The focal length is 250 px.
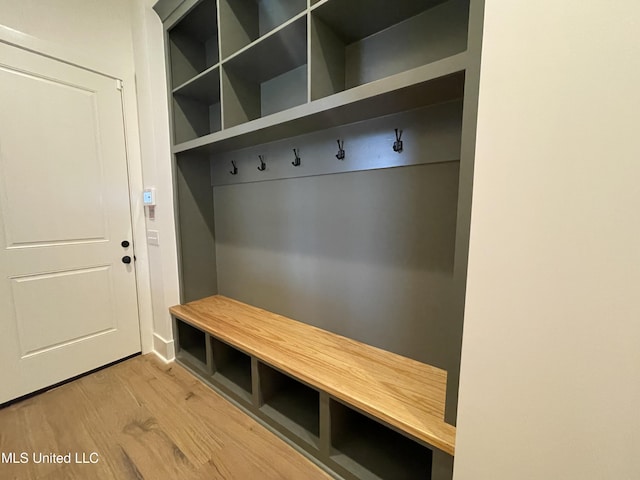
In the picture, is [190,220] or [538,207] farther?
[190,220]

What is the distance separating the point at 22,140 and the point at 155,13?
49.5 inches

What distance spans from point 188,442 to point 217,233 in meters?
1.49

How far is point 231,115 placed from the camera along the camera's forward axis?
5.33ft

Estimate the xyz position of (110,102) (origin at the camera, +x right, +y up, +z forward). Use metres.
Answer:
(-1.60, 1.05, 1.91)

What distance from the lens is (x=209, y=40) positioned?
2002 mm

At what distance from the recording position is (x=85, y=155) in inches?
71.6

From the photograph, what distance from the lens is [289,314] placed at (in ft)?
5.98

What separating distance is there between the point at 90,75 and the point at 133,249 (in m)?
1.31

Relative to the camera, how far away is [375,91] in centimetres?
98

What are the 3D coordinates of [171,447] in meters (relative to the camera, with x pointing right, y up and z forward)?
(-0.77, -1.08, 1.30)

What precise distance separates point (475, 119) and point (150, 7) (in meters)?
2.39

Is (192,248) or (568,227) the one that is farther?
(192,248)

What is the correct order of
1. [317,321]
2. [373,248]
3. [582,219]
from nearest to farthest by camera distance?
[582,219] < [373,248] < [317,321]

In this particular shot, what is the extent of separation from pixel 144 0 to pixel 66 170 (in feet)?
4.40

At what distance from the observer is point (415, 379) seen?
1160mm

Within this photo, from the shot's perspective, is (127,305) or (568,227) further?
(127,305)

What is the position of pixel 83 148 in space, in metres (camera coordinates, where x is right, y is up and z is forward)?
(-1.71, 0.66, 1.81)

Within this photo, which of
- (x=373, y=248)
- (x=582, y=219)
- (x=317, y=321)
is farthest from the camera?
(x=317, y=321)

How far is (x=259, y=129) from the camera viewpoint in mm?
1406

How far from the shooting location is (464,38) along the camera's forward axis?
3.48 feet

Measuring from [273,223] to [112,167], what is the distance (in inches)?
53.0

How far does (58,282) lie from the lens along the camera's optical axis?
176 centimetres
